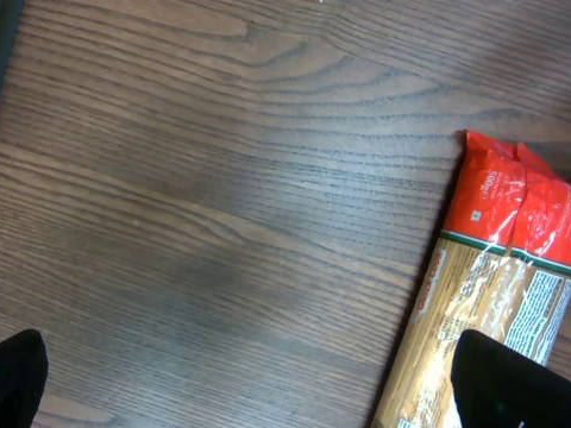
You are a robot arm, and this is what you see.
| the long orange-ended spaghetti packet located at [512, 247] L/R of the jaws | right |
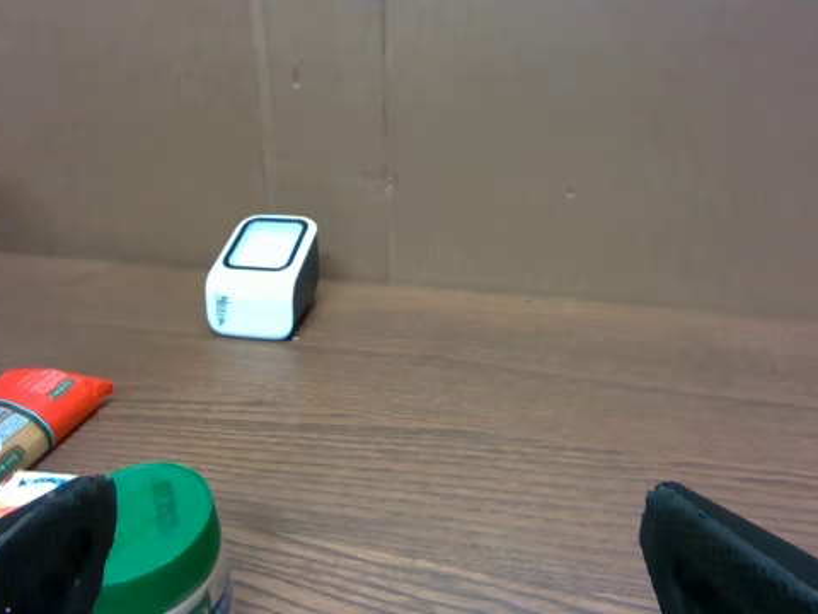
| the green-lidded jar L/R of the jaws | left |
